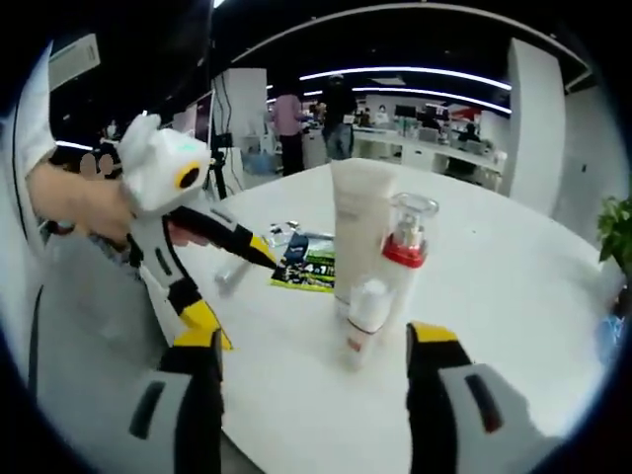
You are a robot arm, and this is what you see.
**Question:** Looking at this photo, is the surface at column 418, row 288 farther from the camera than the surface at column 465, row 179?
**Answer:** No

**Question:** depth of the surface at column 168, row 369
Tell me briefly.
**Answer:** I'd estimate 5.6 centimetres.

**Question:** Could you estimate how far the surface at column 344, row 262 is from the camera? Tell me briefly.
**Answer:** Close to 20.8 centimetres.

